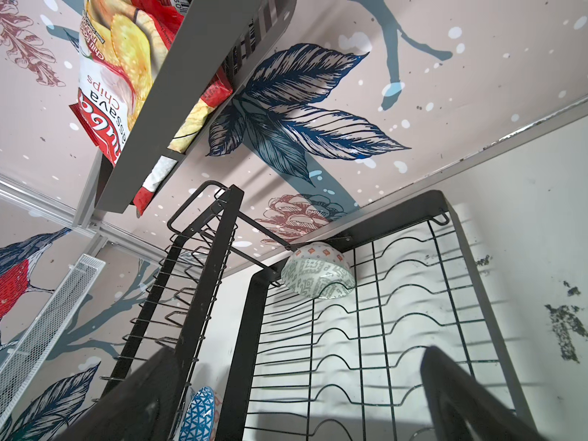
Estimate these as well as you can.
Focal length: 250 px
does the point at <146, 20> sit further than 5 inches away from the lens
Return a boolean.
true
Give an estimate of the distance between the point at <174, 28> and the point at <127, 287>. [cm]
Estimated: 75 centimeters.
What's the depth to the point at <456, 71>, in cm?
Somewhere near 32 centimeters.
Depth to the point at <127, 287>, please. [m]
0.76 meters from the camera.
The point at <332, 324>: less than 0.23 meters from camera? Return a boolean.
false
